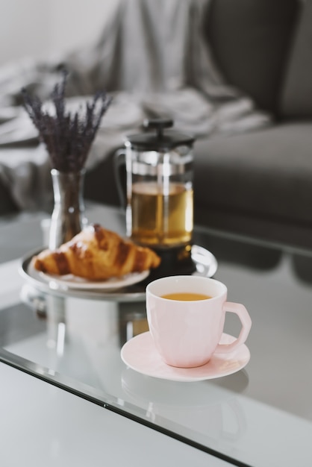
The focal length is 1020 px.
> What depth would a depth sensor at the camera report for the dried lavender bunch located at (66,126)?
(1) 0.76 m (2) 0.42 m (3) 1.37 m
3
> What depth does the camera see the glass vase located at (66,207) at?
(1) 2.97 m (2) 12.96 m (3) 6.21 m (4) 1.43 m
4
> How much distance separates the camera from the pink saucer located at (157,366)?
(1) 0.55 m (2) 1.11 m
2
